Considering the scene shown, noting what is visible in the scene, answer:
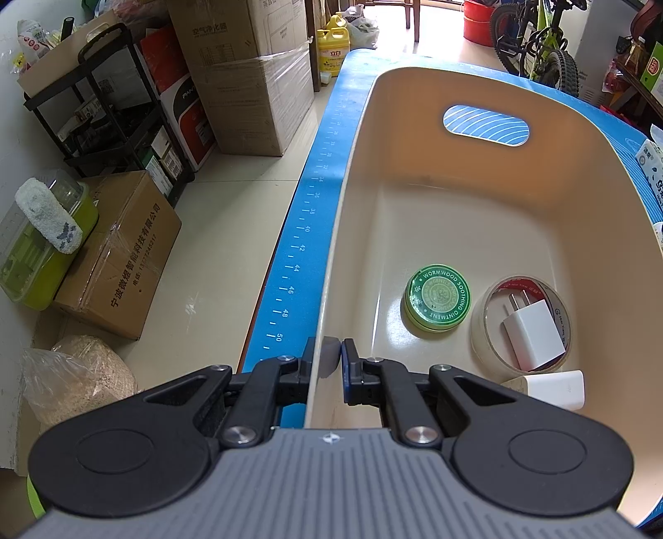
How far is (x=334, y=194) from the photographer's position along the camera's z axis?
0.905 feet

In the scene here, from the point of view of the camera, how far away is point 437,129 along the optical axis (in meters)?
0.233

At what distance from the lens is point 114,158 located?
2.142 ft

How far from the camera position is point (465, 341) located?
0.210 metres

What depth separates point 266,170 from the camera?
0.943 m

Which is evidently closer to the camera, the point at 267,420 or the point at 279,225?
the point at 267,420

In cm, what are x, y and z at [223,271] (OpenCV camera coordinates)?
(-28.7, -0.1, 77.6)

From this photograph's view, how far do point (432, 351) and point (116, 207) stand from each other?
0.753 m

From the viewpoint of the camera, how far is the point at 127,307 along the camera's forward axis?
2.101ft

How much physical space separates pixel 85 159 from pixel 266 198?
584 mm

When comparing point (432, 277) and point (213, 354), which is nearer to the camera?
point (432, 277)

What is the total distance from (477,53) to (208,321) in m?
2.004

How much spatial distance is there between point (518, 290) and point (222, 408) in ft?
0.745

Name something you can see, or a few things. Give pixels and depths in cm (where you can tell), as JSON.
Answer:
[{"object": "tape roll", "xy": [483, 332], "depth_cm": 19.7}, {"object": "green ointment tin", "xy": [437, 297], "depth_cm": 20.9}, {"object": "beige plastic bin", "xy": [352, 174]}, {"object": "white charger plug", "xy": [533, 328], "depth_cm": 18.7}]

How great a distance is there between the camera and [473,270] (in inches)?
9.25

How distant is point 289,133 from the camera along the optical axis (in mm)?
969

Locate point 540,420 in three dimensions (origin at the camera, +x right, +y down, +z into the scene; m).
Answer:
(0.050, 0.035, 0.056)

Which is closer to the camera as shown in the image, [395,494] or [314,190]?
[395,494]
